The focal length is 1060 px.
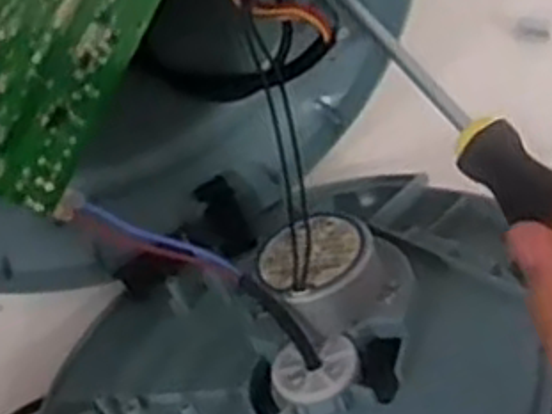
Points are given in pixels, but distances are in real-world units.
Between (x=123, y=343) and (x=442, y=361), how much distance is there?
0.144 meters

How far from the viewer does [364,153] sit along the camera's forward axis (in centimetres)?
51.8

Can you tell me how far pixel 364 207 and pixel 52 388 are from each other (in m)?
0.158

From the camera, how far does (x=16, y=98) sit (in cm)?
33.1

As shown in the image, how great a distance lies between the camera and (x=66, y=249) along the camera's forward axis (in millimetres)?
473

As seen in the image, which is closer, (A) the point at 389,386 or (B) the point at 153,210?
(A) the point at 389,386

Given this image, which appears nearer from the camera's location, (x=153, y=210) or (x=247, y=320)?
(x=247, y=320)

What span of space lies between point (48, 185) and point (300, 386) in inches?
4.64

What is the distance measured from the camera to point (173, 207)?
489 mm

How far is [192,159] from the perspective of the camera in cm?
49.9

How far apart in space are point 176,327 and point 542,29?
24.7cm

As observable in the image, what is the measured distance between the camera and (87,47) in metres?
0.348

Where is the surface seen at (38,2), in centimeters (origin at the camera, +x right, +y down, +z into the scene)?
(-6.9, -6.0, 32.6)

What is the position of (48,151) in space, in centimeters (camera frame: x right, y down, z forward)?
(-7.2, -1.7, 35.0)

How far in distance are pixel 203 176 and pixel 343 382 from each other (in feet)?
0.478

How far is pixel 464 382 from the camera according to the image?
15.14 inches

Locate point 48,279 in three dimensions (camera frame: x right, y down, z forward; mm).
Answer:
(-98, 32, 469)

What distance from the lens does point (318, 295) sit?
0.396 m

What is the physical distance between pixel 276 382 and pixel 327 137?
0.458ft

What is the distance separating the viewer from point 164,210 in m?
0.487
